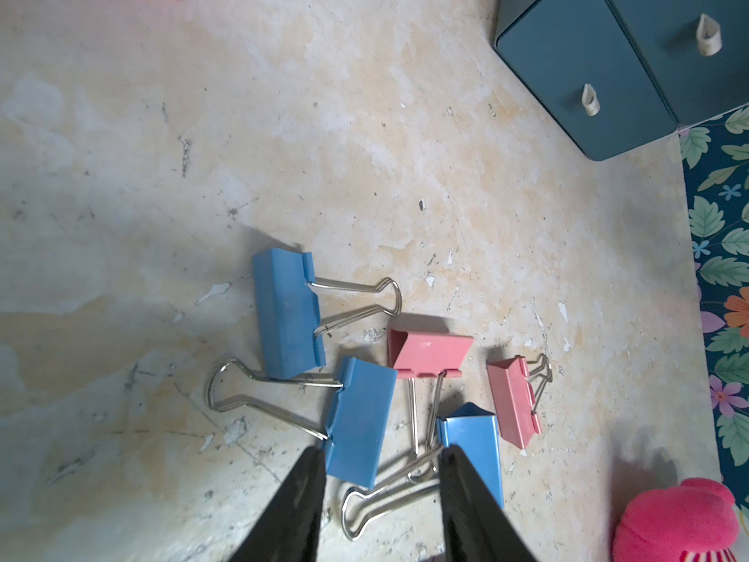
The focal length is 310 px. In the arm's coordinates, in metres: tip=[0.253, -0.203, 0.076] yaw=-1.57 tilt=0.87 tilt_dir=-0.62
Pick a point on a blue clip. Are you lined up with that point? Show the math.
Blue clip: at (469, 429)
Spot straight below the gripper: (310, 422)
Error right in the image: about 0.088 m
Error up in the image: about -0.011 m
Image right, in the arm's axes = (cos(yaw), sin(yaw)) = (cos(-1.57), sin(-1.57)) = (0.001, -1.000)
Image up, in the arm's axes = (-sin(yaw), cos(yaw)) = (1.000, 0.001)
Move = error right * image right + error up * image up = 0.088 * (0.001, -1.000) + (-0.011) * (1.000, 0.001) = (-0.011, -0.088) m
Goal = tip + move = (0.253, -0.203) + (-0.011, -0.088) = (0.242, -0.291) m
Length of the move = sqrt((-0.011)^2 + (-0.088)^2) = 0.089 m
Lined up (within 0.02 m)? 0.089 >= 0.02, so no
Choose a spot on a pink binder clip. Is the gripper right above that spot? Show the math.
Pink binder clip: at (512, 377)
Spot straight below the gripper: (310, 422)
Error right in the image: about 0.133 m
Error up in the image: about 0.014 m
Image right, in the arm's axes = (cos(yaw), sin(yaw)) = (cos(-1.57), sin(-1.57)) = (0.001, -1.000)
Image up, in the arm's axes = (-sin(yaw), cos(yaw)) = (1.000, 0.001)
Move = error right * image right + error up * image up = 0.133 * (0.001, -1.000) + 0.014 * (1.000, 0.001) = (0.014, -0.133) m
Goal = tip + move = (0.253, -0.203) + (0.014, -0.133) = (0.267, -0.336) m
Length of the move = sqrt(0.014^2 + (-0.133)^2) = 0.134 m
Lined up (within 0.02 m)? 0.134 >= 0.02, so no
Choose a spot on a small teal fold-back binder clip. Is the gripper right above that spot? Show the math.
Small teal fold-back binder clip: at (366, 384)
Spot straight below the gripper: (310, 422)
Error right in the image: about 0.023 m
Error up in the image: about 0.015 m
Image right, in the arm's axes = (cos(yaw), sin(yaw)) = (cos(-1.57), sin(-1.57)) = (0.001, -1.000)
Image up, in the arm's axes = (-sin(yaw), cos(yaw)) = (1.000, 0.001)
Move = error right * image right + error up * image up = 0.023 * (0.001, -1.000) + 0.015 * (1.000, 0.001) = (0.015, -0.023) m
Goal = tip + move = (0.253, -0.203) + (0.015, -0.023) = (0.268, -0.226) m
Length of the move = sqrt(0.015^2 + (-0.023)^2) = 0.027 m
Lined up (within 0.02 m)? 0.027 >= 0.02, so no
